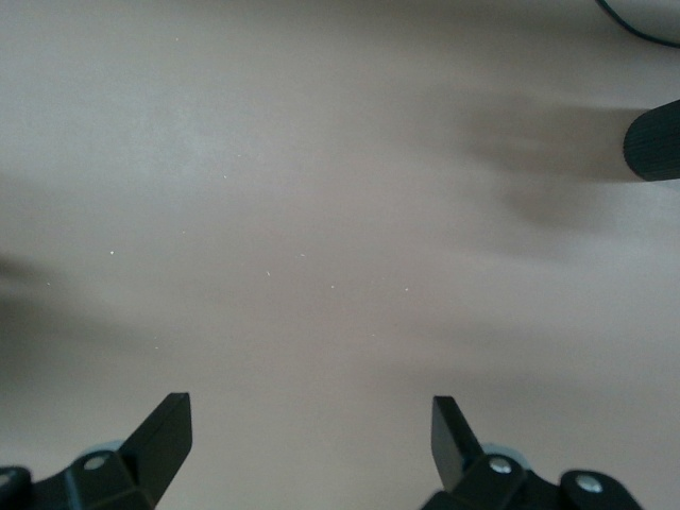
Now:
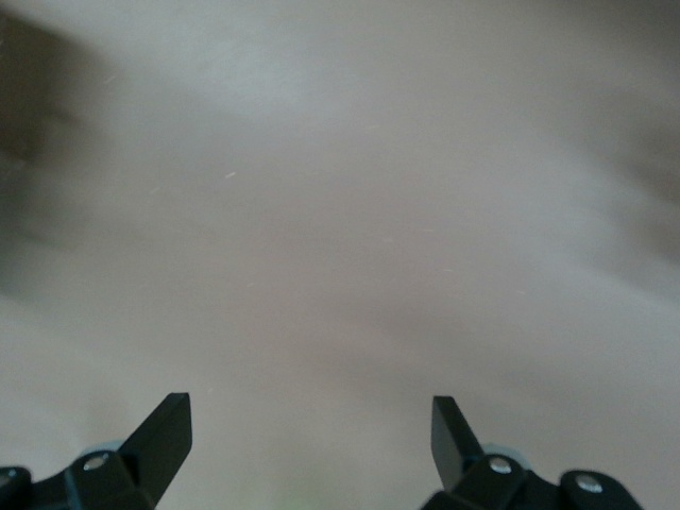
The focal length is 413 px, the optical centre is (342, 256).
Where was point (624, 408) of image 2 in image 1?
[539, 375]
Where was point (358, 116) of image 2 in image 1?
[207, 176]
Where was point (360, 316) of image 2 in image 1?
[263, 354]
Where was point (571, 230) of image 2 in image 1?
[428, 222]
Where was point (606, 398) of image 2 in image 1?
[519, 371]
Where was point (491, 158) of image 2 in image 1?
[334, 180]
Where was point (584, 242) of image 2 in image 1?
[445, 230]
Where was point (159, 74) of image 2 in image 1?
[26, 188]
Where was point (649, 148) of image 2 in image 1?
[471, 132]
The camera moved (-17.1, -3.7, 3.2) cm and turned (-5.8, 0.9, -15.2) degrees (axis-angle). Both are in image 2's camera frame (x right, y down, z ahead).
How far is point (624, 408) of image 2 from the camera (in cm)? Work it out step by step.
In image 1: (539, 375)
Lens distortion: small
With the camera's turn undone = (539, 375) rotated by (5.8, -0.9, 15.2) degrees = (494, 375)
Disparity in x = 494 - 624 = -130 px
Pixels from centre = 494 - 342 = 152 px
Depth = (focal length * move right - pixels from centre * move ahead) / disparity = (413 * (-17.1) - 152 * 3.2) / (-130) = (-7062.3 - 486.4) / (-130) = -7548.7 / (-130) = 58.1 cm
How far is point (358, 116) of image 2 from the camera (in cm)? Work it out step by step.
In image 1: (207, 176)
Lens distortion: small
With the camera's turn undone = (207, 176) rotated by (5.8, -0.9, 15.2) degrees = (228, 97)
Disparity in x = 228 - 358 = -130 px
Pixels from centre = 228 - 342 = -114 px
Depth = (focal length * move right - pixels from centre * move ahead) / disparity = (413 * (-17.1) - (-114) * 3.2) / (-130) = (-7062.3 - (-364.8)) / (-130) = -6697.5 / (-130) = 51.5 cm
